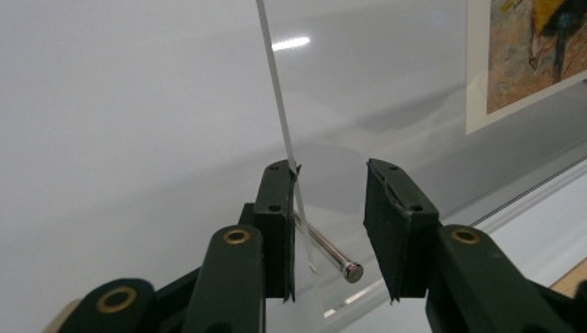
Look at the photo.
[request] Identify whichever of the spot at column 176, row 144 and the spot at column 108, row 10 lies farther from the camera.
[reply] the spot at column 108, row 10
[request] Tell me the distance between the camera and the spot at column 509, row 290. In mm, please. A rough figure will do.
[reply] about 53 millimeters
[request] distance camera the spot at column 208, row 50
In mm, please. A rough figure will do.
[reply] about 246 millimeters
[request] whether the spot at column 96, row 192 is farther from the viewer than the spot at column 252, row 37
[reply] nope
[request] For this image, determine the depth of the spot at column 63, row 220. In mm, please. A rough figure will do.
[reply] about 153 millimeters
[request] Estimate how far the spot at column 509, row 290 lies from the spot at column 96, row 192 in the physical scene. In mm, please. A rough figure will do.
[reply] about 178 millimeters
[request] I need the actual distance from the spot at column 176, row 144 to the spot at column 63, row 220, not the on-screen one. In mm, please. A rough figure will do.
[reply] about 67 millimeters
